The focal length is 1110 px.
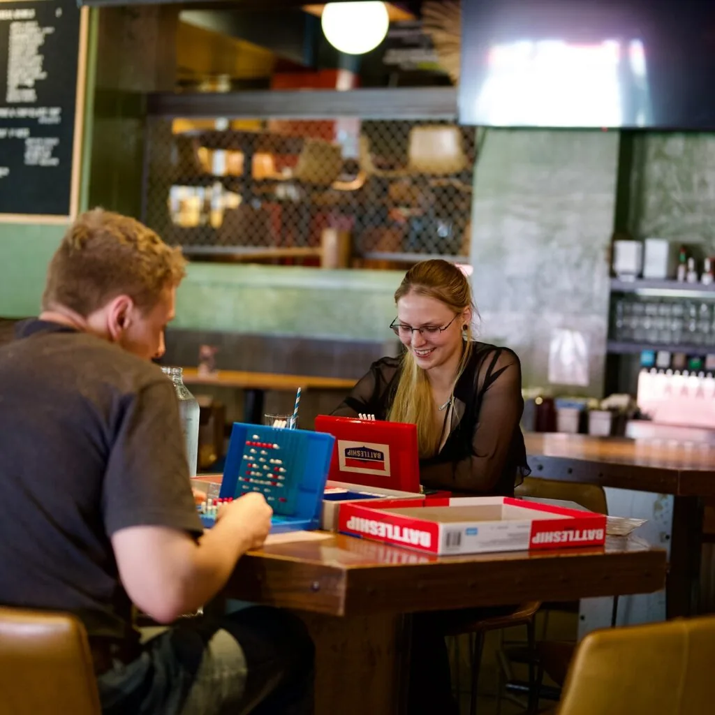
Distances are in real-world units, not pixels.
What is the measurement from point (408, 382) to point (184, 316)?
4.35 meters

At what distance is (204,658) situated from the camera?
6.09 ft

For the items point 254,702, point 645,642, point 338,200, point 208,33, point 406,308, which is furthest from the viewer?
point 208,33

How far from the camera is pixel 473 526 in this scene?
200 cm

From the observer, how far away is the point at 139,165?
7.46m

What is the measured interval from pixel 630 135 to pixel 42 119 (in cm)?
364

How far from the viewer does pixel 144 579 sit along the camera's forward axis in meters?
1.68

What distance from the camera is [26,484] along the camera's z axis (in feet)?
5.74

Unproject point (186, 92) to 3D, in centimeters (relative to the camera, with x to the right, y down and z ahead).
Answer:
(-113, -175, 734)

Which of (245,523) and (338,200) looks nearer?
(245,523)

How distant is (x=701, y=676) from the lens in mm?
1662

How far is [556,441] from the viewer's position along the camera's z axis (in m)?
4.42

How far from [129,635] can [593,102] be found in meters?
4.94

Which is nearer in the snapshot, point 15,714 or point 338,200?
point 15,714

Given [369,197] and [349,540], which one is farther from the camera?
[369,197]

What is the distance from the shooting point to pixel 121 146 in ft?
23.9

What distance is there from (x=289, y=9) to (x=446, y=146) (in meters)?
3.10

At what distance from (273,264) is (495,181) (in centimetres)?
183

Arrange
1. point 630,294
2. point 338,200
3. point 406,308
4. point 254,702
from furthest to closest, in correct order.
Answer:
point 338,200, point 630,294, point 406,308, point 254,702

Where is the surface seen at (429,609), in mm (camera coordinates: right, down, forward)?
(125, 435, 1920)

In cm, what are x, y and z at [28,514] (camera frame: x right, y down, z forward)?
(-52, 25, 174)

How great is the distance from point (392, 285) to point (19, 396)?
5213mm

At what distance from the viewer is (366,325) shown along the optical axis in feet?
23.1
